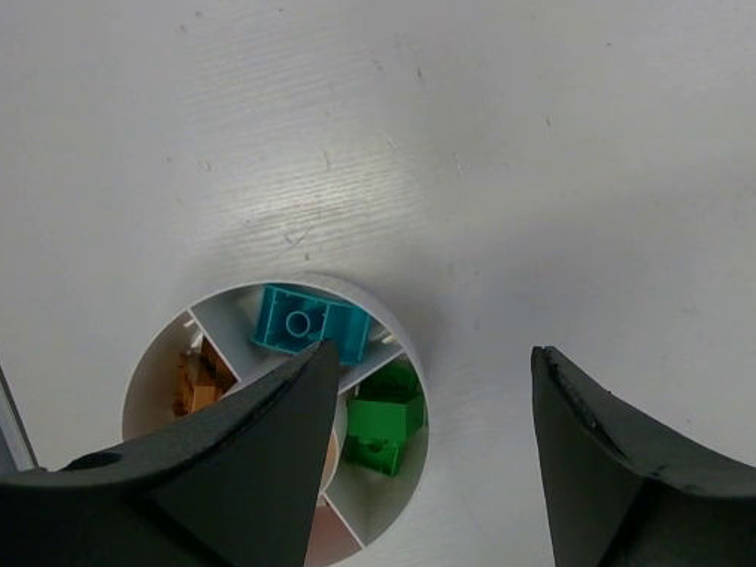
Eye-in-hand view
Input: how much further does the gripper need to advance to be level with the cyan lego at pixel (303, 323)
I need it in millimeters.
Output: Approximately 97mm.
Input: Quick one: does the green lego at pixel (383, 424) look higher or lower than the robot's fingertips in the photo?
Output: The green lego at pixel (383, 424) is lower in the photo.
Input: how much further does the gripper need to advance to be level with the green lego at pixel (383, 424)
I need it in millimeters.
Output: Approximately 53mm.
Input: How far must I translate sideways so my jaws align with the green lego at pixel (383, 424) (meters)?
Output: Roughly 0.031m to the left for the green lego at pixel (383, 424).
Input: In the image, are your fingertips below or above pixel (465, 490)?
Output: The fingertips appear above pixel (465, 490) in the image.
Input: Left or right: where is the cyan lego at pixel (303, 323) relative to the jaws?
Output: It's left for the cyan lego at pixel (303, 323).
